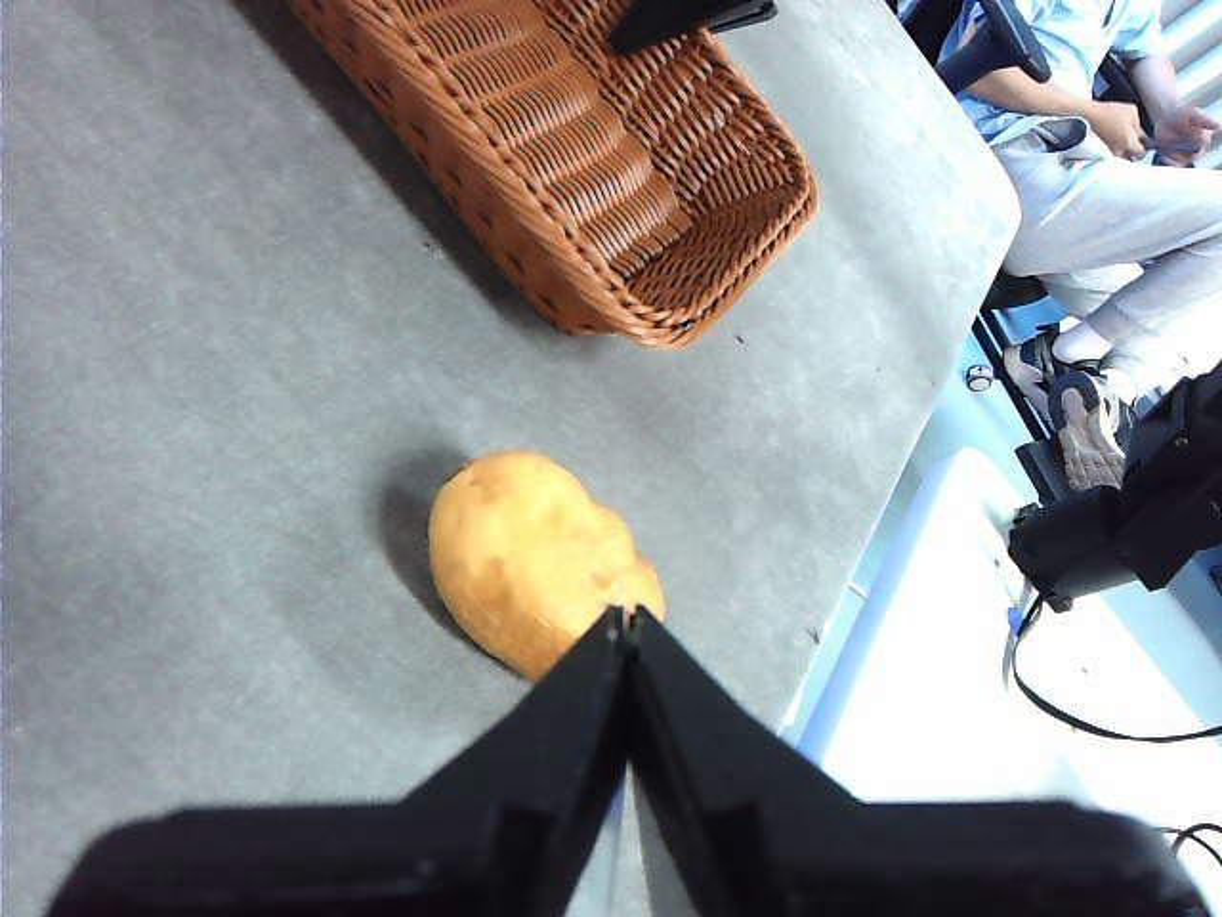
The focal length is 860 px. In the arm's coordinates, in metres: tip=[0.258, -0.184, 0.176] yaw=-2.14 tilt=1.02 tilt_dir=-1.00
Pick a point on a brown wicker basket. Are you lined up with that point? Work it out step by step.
Brown wicker basket: pixel (631, 186)
Going straight down, the gripper lands at: (306, 794)
Gap right in the image ~ 0.106 m
Gap up in the image ~ 0.303 m
Image right, in the arm's axes = (cos(yaw), sin(yaw)) = (cos(-2.14), sin(-2.14)) = (-0.539, -0.842)
Image up, in the arm's axes = (-sin(yaw), cos(yaw)) = (0.842, -0.539)
Move = gap right * image right + gap up * image up = 0.106 * (-0.539, -0.842) + 0.303 * (0.842, -0.539) = (0.198, -0.253) m
Target = tip + move = (0.258, -0.184) + (0.198, -0.253) = (0.456, -0.437) m
Distance to move = sqrt(0.198**2 + (-0.253)**2) = 0.321 m
Lined up (within 0.02 m)? 0.321 >= 0.02, so no
